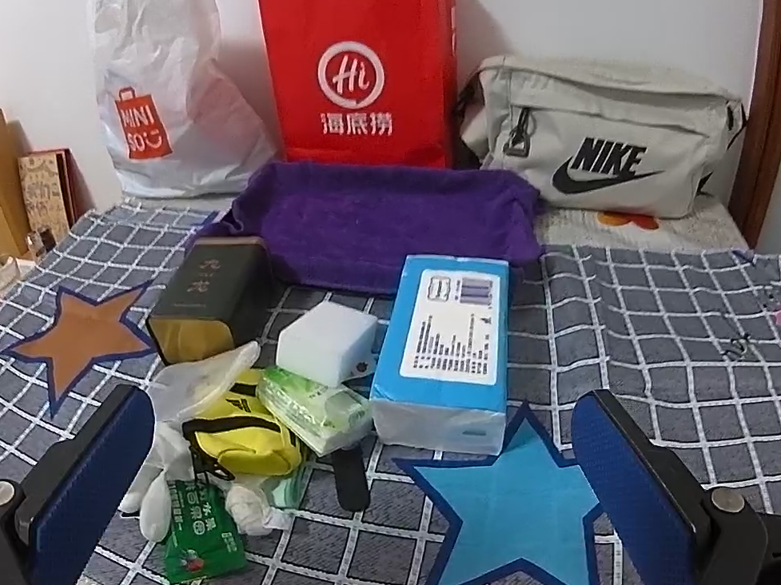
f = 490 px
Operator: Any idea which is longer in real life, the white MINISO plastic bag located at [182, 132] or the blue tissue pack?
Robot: the white MINISO plastic bag
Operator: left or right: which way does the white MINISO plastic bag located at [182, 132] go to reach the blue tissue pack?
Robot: right
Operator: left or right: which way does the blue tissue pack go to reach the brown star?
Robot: left
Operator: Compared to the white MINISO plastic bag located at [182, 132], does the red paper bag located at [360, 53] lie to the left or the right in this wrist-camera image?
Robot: right
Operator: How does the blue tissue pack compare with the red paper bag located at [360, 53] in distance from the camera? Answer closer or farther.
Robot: closer
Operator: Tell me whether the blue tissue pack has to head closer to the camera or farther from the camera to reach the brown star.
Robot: farther
